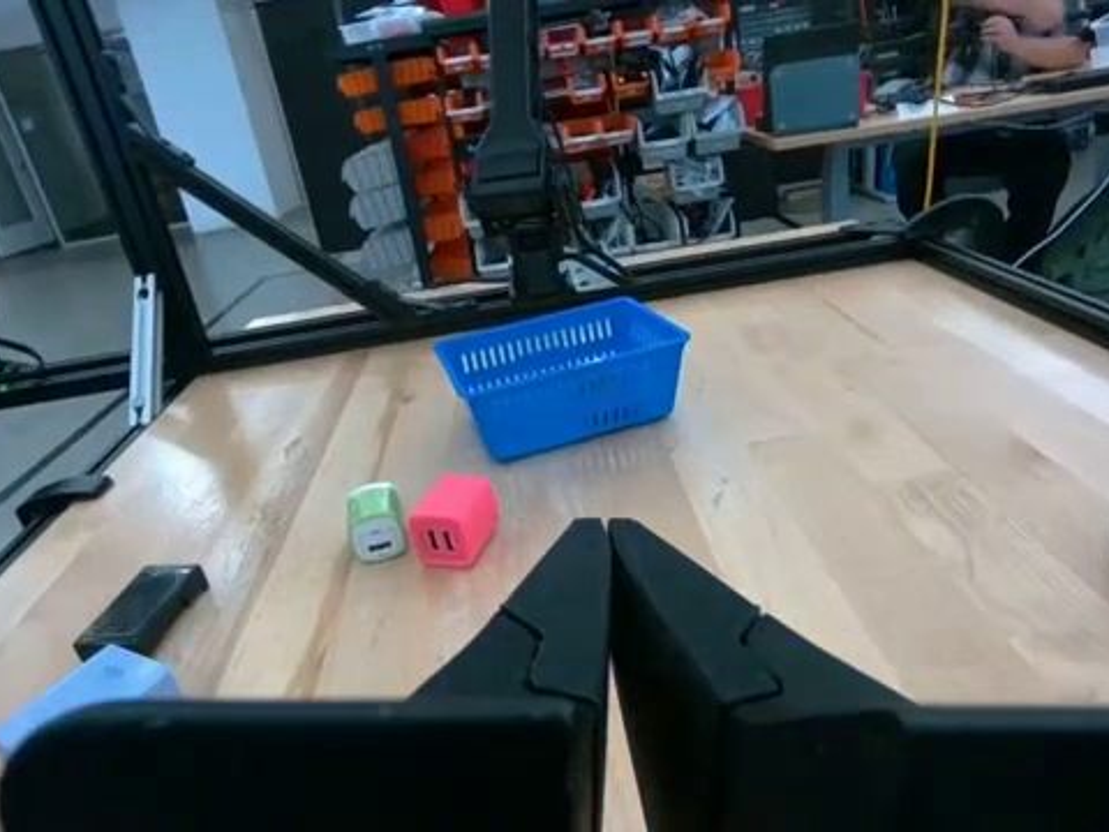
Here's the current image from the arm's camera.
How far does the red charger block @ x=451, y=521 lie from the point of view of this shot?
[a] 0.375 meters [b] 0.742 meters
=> a
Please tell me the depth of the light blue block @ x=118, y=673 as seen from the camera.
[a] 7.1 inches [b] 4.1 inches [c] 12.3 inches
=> c
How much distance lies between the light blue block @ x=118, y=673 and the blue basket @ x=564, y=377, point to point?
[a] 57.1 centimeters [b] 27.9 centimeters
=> b
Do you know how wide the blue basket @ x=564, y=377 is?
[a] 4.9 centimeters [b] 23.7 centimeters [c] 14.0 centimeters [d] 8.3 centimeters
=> c
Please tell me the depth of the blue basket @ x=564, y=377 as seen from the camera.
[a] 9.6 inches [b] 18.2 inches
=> b
